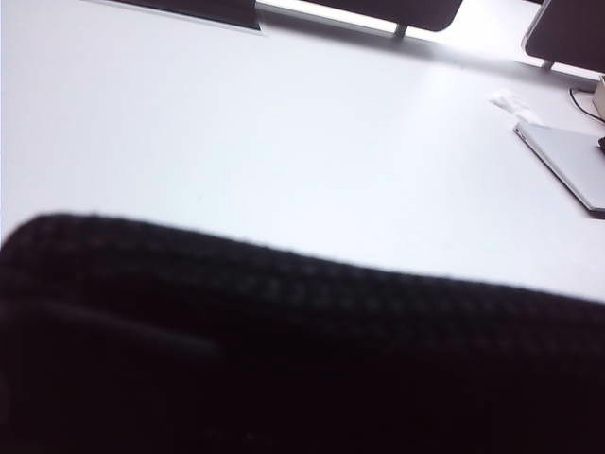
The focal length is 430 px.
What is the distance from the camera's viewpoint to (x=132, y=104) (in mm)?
502

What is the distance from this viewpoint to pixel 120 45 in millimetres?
600

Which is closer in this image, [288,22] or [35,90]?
[35,90]

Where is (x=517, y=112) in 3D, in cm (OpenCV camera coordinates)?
(39.0, -21.9, 81.4)

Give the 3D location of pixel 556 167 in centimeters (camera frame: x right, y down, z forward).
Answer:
(38.0, -9.3, 66.7)

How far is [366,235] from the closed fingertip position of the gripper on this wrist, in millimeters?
349

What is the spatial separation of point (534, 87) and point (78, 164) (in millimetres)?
937

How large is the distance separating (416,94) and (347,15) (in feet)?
0.95

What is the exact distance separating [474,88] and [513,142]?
7.68 inches

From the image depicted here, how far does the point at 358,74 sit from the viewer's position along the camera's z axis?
0.75 m

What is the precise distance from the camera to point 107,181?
1.308 ft

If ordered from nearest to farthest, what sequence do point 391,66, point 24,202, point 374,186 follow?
1. point 24,202
2. point 374,186
3. point 391,66

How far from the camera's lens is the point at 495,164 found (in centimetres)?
63.3

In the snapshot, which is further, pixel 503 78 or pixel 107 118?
pixel 503 78

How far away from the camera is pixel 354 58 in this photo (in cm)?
80.7

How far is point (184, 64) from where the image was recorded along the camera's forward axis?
60.9 cm

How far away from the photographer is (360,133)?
595mm

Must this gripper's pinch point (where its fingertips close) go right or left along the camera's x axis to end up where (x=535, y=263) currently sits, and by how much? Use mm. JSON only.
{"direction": "right", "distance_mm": 258}

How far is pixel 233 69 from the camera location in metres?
0.64

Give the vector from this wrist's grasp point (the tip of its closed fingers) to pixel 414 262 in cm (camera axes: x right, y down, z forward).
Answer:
(11.2, -0.4, 33.1)

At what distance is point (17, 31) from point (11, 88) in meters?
0.15

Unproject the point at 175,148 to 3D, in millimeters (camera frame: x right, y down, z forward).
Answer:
(-145, -85, 460)

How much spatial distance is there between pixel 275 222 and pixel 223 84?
0.910 ft

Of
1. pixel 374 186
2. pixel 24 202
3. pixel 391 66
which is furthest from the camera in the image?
pixel 391 66

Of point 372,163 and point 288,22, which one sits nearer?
point 372,163

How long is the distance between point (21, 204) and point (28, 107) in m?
0.15
